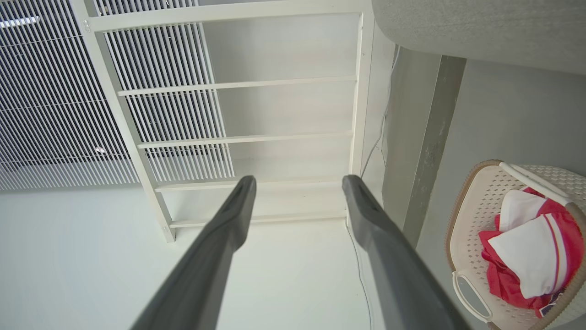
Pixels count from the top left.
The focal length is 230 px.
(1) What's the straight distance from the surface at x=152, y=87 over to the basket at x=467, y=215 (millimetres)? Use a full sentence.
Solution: As the crow flies, the surface at x=152, y=87 to the basket at x=467, y=215 is 1020 millimetres.
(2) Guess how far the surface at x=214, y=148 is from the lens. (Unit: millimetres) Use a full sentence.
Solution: The camera sees the surface at x=214, y=148 at a depth of 957 millimetres.
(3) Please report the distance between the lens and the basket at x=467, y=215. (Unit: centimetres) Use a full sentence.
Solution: The basket at x=467, y=215 is at a depth of 48.0 centimetres.
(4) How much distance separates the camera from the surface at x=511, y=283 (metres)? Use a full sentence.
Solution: The surface at x=511, y=283 lies at roughly 0.416 metres from the camera.
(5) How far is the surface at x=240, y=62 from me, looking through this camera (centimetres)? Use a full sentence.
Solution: The z-distance from the camera to the surface at x=240, y=62 is 95.2 centimetres.
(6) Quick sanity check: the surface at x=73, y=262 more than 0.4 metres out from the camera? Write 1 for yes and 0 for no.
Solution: 1
